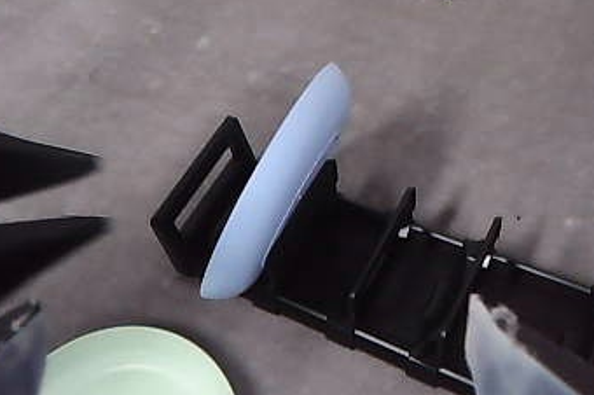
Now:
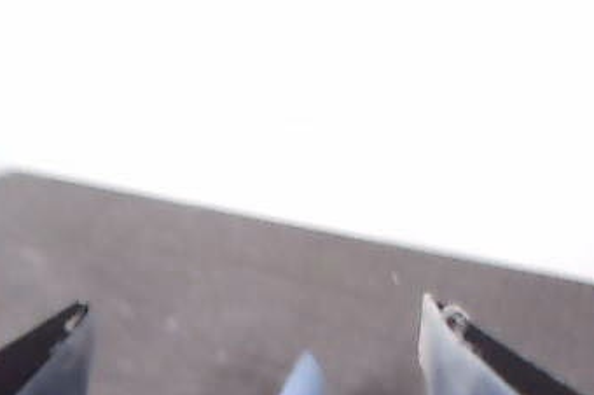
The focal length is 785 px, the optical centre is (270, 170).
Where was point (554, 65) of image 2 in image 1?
out of view
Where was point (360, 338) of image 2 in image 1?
[405, 58]
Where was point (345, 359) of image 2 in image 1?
[385, 80]
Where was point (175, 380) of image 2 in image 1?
[204, 98]
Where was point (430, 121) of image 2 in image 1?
out of view
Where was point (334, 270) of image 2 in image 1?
out of view
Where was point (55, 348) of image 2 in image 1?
on the gripper
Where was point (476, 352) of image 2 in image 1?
on the gripper
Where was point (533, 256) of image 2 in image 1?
out of view
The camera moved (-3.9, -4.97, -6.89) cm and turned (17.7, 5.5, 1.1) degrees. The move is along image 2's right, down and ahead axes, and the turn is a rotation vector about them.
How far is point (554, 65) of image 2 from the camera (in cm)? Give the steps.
Same point in image 1: out of view, so can't triangulate
Estimated depth ≈ 73.7 cm
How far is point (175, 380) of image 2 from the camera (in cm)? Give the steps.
Same point in image 1: (204, 98)
Lens distortion: small
Corrected for the turn = (204, 98) rotated by (-17.7, -5.5, -1.1) degrees = (125, 346)
Shift in x = 125 - 175 = -50 px
Pixels from centre = 125 - 270 = -145 px
Depth = (focal length * move right - pixels from centre * move ahead) / shift = (785 * (-3.9) - (-145) * (-6.89)) / (-50) = (-3061.5 - 999.05) / (-50) = -4060.55 / (-50) = 81.2 cm
